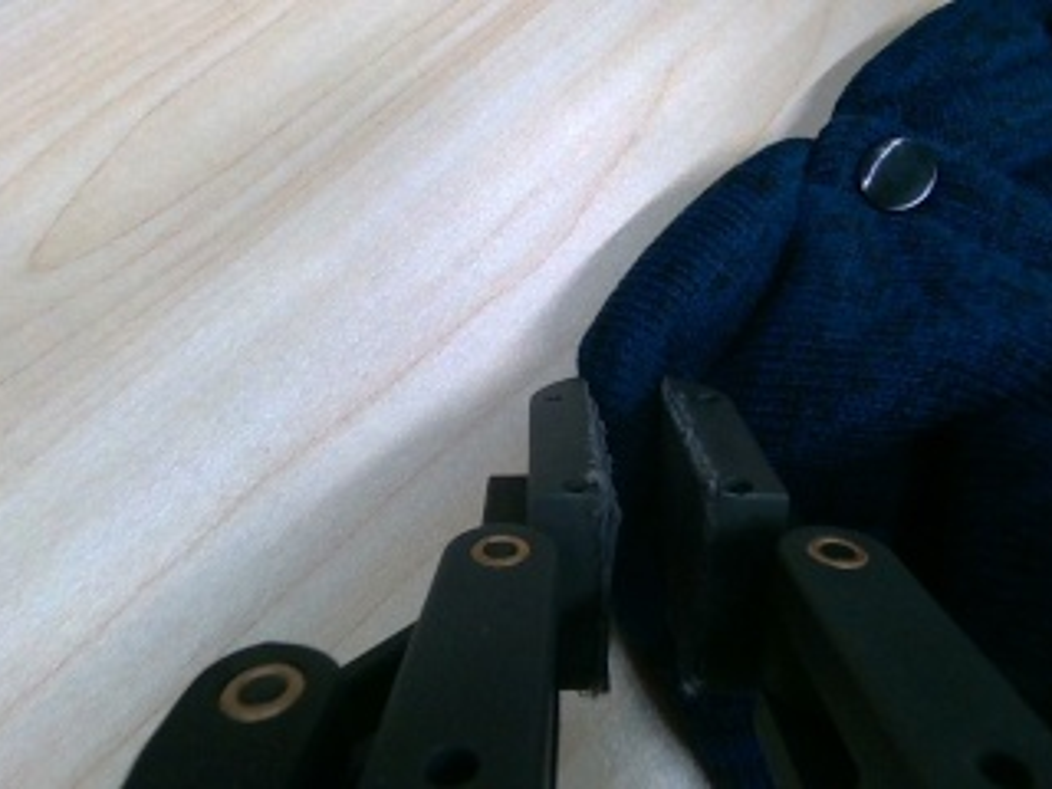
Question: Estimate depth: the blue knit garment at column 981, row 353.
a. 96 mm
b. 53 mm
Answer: a

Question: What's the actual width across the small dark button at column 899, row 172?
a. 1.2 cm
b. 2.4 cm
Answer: a

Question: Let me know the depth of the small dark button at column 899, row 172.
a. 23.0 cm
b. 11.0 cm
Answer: b

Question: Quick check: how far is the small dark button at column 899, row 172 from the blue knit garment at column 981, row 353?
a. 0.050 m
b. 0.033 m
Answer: b

